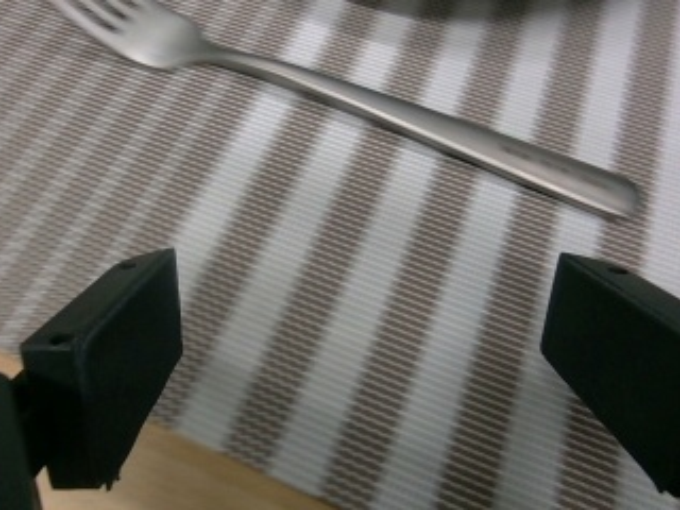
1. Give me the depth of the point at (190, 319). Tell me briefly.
It's roughly 11.0 cm from the lens.
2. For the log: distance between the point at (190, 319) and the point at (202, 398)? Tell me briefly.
I get 1.9 cm.
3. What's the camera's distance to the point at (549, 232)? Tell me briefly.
12.3 cm or so.
